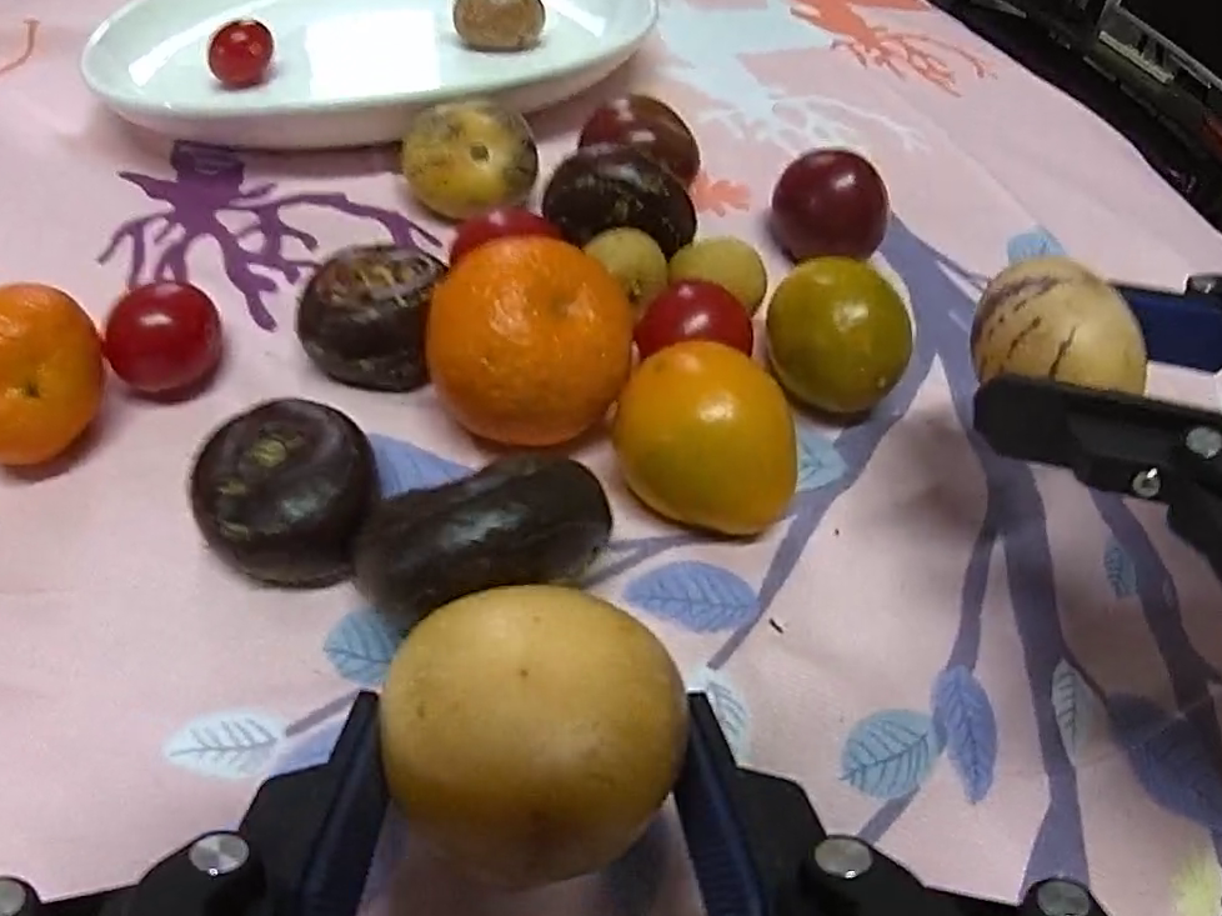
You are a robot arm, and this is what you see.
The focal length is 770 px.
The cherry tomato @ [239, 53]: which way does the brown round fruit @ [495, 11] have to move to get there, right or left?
left
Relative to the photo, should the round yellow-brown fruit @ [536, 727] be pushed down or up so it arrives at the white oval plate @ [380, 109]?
up
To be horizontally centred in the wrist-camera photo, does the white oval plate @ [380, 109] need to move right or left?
right
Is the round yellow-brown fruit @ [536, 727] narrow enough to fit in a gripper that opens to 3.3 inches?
yes
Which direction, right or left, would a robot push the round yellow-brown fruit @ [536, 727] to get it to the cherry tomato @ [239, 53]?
left
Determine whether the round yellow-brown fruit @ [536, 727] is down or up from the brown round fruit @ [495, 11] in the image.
down
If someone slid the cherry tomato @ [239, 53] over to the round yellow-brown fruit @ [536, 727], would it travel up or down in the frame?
down
